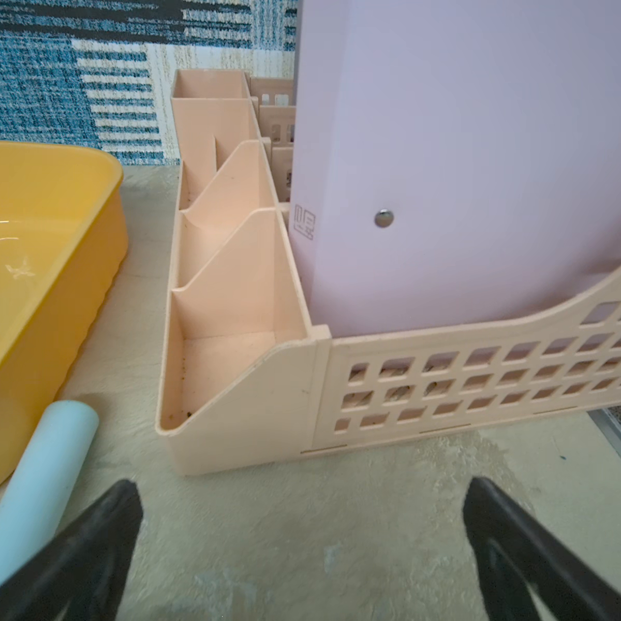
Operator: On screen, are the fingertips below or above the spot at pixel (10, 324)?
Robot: In the picture, the fingertips are below the spot at pixel (10, 324).
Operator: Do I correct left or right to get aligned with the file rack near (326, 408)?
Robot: Easy: right.
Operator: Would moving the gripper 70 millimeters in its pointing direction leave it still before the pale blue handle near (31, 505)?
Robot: no
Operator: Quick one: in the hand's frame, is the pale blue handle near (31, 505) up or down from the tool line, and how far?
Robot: It's 45 millimeters down.
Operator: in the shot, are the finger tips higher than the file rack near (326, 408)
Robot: No.
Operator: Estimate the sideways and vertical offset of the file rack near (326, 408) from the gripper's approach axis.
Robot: Go 10 millimeters right and 21 millimeters down.
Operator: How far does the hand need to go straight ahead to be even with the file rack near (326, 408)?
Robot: Estimated 60 millimeters.
